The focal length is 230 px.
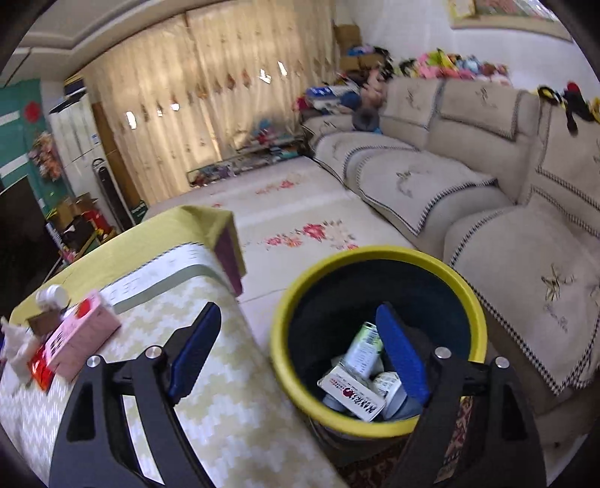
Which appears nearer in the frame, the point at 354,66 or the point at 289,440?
the point at 289,440

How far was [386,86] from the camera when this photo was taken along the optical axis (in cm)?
158.0

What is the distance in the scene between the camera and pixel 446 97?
40.08 inches

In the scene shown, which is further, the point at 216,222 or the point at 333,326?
the point at 216,222

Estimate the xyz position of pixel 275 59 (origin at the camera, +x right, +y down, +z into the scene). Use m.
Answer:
(-0.253, -2.087, 1.950)

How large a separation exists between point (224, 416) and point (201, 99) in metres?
2.833

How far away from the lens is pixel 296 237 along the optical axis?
3.902ft

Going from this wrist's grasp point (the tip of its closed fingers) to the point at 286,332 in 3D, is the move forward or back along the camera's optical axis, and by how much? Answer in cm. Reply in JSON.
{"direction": "forward", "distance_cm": 10.0}

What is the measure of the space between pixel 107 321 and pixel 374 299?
1.154ft

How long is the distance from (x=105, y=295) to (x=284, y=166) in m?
2.109

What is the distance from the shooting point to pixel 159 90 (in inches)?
70.74

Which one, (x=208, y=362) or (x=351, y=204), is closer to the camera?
(x=208, y=362)

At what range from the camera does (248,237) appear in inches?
50.07

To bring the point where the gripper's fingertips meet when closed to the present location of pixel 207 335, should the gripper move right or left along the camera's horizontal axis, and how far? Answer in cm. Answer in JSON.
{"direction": "left", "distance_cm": 4.1}

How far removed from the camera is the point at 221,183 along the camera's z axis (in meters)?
2.165

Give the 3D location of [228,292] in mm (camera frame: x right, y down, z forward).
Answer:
(-83, 55, 262)

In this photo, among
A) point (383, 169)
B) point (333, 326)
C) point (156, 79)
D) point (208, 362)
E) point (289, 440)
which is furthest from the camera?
point (156, 79)

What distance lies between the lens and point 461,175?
2.688 feet

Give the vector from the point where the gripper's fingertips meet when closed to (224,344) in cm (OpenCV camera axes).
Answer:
(-6.3, 4.6, 4.5)

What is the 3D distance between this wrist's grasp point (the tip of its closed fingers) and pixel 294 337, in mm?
142

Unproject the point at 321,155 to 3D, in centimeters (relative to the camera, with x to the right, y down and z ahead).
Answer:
(19.2, -72.4, 175.2)

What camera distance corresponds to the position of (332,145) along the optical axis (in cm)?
158.2

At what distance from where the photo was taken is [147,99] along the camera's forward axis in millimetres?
1791

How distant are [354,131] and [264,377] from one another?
6.591ft

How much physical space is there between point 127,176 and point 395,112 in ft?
9.463

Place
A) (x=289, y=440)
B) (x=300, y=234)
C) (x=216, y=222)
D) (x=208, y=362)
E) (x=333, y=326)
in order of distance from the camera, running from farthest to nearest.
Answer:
(x=300, y=234) → (x=216, y=222) → (x=333, y=326) → (x=208, y=362) → (x=289, y=440)

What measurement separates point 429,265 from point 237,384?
25.3cm
